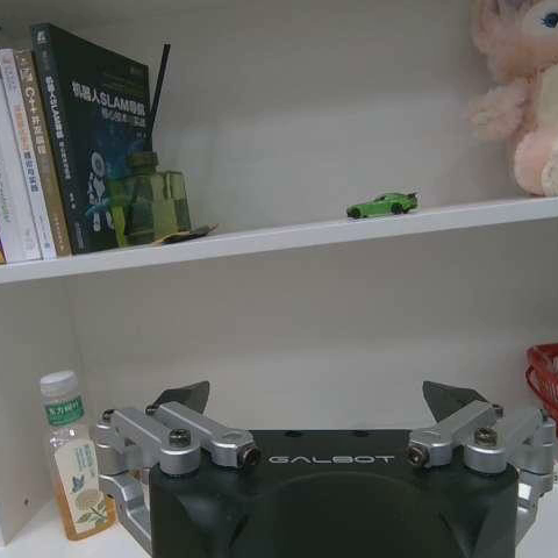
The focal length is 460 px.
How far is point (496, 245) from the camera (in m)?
0.681
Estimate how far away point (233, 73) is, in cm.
67.0
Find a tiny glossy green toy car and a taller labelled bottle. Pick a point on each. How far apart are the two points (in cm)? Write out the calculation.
Tiny glossy green toy car: at (381, 206), depth ≈ 51.5 cm
Taller labelled bottle: at (77, 471), depth ≈ 55.0 cm
Gap in the image plane ≈ 47.8 cm
Depth gap = 55.0 − 51.5 = 3.5 cm
Straight-line distance = √(gap in the image plane² + depth gap²) = √(47.8² + 3.5²) = 47.9 cm
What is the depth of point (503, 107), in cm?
52.5
